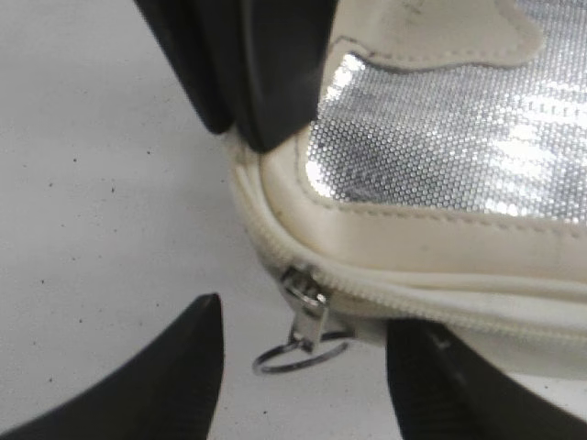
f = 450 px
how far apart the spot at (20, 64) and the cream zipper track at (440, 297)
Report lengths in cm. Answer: around 29.3 centimetres
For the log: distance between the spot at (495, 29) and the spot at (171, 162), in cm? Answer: around 18.8 centimetres
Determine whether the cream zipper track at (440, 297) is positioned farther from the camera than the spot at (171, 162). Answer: nope
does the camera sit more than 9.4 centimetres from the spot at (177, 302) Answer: yep
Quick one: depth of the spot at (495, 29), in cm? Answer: around 11.1 centimetres
